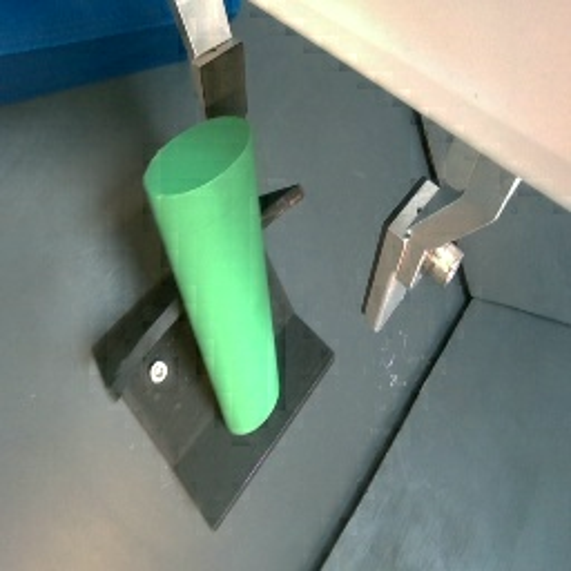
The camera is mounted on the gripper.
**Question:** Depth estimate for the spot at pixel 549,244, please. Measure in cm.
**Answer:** 36.8 cm.

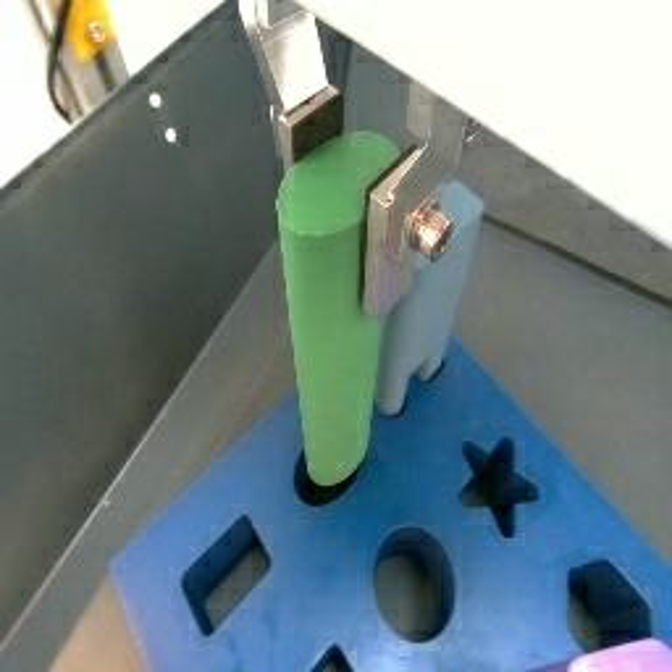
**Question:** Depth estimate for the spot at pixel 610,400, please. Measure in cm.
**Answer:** 31.4 cm.

